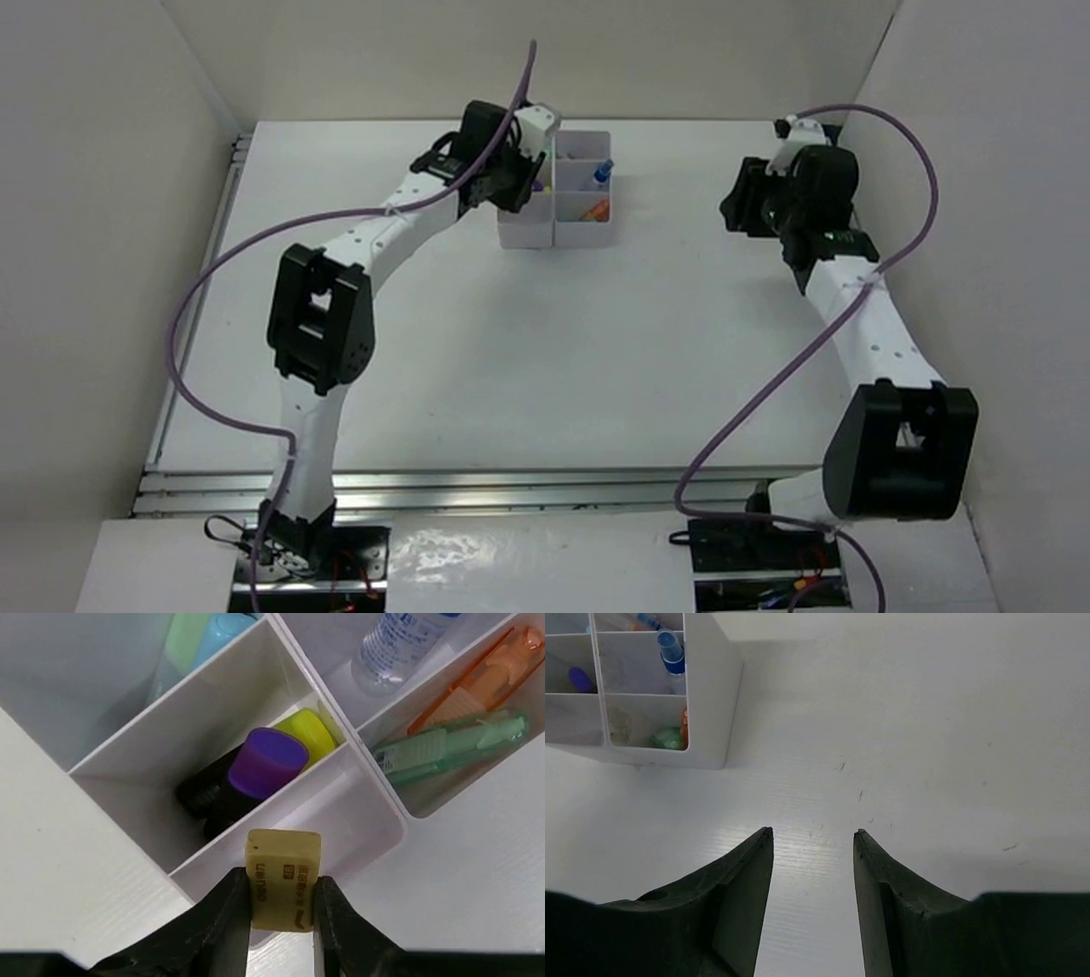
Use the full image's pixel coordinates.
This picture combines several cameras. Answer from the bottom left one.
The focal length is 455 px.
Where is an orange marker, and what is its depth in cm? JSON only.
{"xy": [485, 672], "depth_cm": 20.7}
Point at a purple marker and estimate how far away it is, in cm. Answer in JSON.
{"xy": [268, 762], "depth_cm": 17.7}
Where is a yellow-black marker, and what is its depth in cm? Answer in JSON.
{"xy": [306, 729], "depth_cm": 19.2}
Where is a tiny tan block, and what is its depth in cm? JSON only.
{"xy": [283, 868], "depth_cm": 13.5}
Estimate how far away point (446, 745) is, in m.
0.22
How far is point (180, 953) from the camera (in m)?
0.08
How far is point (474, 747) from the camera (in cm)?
21.4
